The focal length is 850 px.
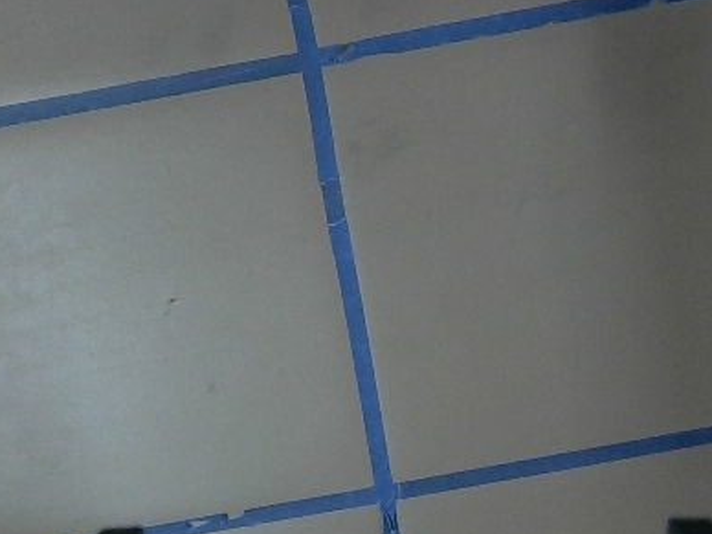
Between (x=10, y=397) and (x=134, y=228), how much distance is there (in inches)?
4.57

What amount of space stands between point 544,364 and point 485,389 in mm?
35

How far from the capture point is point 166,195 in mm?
437

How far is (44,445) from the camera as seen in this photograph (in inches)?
18.31

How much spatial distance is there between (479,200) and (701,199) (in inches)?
4.61

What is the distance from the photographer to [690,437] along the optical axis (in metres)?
0.482

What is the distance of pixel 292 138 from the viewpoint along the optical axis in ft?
1.423

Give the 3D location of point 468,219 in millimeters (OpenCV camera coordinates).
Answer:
(59, -25, 448)

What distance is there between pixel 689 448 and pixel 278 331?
23.8 cm

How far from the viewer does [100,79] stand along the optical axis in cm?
42.2

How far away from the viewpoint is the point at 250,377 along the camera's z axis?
1.516ft

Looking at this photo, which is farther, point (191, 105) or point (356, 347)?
point (356, 347)

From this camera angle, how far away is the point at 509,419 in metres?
0.475

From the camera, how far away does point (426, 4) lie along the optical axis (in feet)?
1.384

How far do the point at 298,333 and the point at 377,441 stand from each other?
0.076m

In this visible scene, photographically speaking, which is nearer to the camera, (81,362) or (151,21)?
(151,21)

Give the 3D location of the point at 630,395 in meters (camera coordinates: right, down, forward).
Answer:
(0.150, 0.070, 0.475)

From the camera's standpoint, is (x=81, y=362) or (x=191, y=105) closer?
(x=191, y=105)

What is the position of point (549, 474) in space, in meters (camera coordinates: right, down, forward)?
(0.108, 0.115, 0.483)

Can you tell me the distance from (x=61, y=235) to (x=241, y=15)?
0.146m

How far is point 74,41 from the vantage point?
41.8 cm
